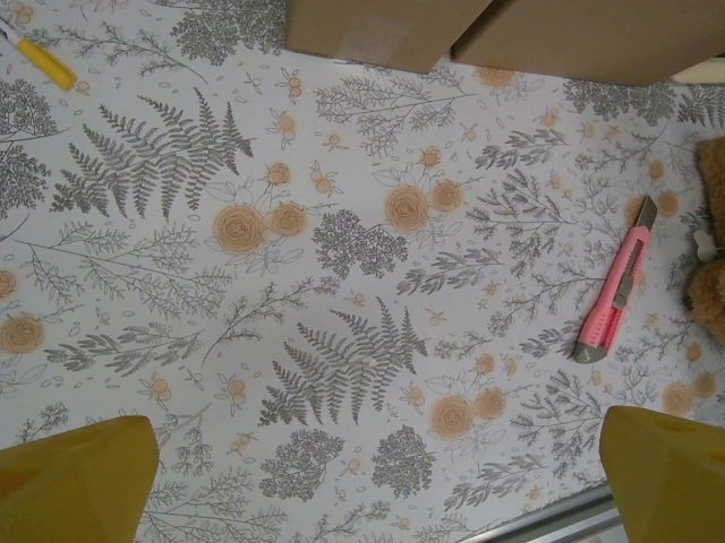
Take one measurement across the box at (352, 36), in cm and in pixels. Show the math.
Actual span ≈ 13.9 cm
Opposite edges: (286, 36), (459, 36)
Span in the image = 459 - 286 = 173 px
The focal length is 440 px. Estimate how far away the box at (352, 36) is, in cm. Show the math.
Distance from the camera = focal length * actual span / span in the image = 440 * 13.9 / 173 = 35.4 cm
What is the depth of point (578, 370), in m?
0.440
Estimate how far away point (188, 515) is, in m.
0.347
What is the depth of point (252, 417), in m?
0.362
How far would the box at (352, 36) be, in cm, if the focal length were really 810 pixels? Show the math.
Distance from the camera = focal length * actual span / span in the image = 810 * 13.9 / 173 = 65.1 cm
